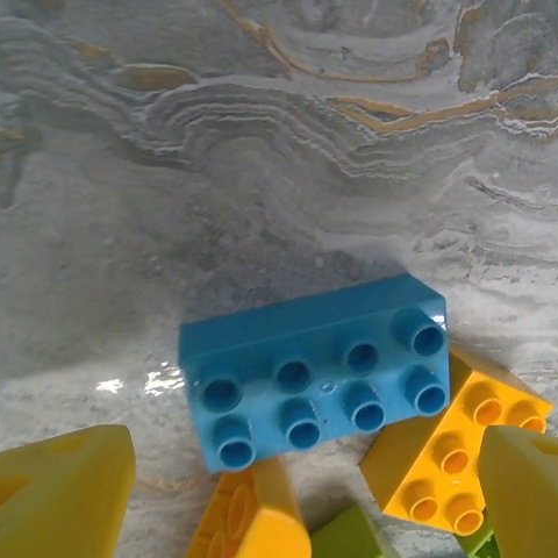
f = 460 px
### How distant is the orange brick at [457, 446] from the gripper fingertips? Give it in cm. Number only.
4.8

